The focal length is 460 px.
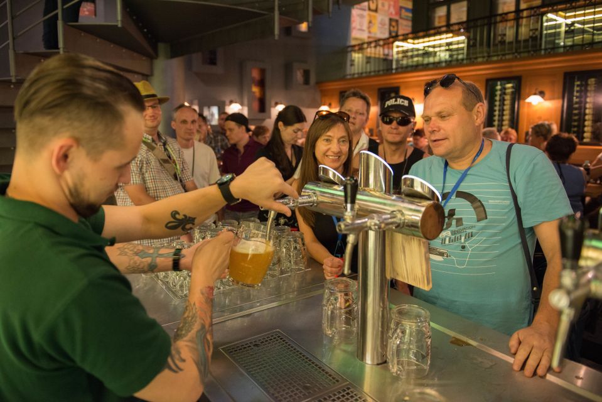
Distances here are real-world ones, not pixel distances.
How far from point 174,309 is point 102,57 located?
4.78 meters

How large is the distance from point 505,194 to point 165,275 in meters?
1.29

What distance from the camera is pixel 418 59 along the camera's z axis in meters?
14.5

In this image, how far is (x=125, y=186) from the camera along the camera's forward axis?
2.99 meters

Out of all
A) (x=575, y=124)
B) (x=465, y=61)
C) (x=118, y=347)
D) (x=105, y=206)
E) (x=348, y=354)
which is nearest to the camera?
(x=118, y=347)

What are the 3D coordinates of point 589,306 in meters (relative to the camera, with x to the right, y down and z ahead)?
(1.08, 0.40, 1.72)

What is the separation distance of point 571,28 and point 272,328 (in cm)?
1258

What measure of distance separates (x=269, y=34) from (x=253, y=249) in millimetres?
5089

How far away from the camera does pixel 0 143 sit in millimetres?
4859

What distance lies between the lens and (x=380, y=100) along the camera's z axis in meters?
14.4

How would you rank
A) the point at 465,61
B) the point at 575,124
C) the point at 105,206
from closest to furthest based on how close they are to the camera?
the point at 105,206 → the point at 575,124 → the point at 465,61

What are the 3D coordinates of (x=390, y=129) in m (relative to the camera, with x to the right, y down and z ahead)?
(0.61, -0.49, 3.13)

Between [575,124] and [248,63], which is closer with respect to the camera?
[575,124]

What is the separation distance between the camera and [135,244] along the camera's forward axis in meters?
1.58

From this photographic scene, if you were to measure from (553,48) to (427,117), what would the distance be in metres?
10.8

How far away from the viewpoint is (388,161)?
3.23 m

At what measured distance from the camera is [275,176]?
138 cm

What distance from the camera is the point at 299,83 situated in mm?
15422

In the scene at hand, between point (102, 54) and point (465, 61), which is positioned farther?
point (465, 61)

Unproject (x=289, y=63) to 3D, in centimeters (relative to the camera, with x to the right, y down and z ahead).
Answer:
(-37, -452, 1495)

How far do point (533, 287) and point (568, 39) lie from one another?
1190 centimetres

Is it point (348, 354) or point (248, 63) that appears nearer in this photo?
point (348, 354)

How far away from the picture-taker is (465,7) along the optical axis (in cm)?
1628
